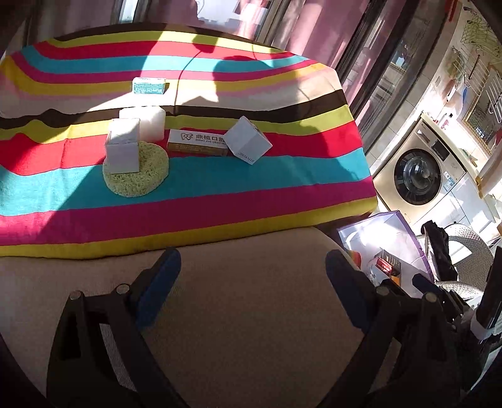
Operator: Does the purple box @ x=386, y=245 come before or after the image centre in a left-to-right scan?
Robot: after
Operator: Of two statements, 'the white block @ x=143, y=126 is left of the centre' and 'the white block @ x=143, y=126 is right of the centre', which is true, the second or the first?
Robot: the first
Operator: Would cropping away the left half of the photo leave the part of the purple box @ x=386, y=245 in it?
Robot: yes
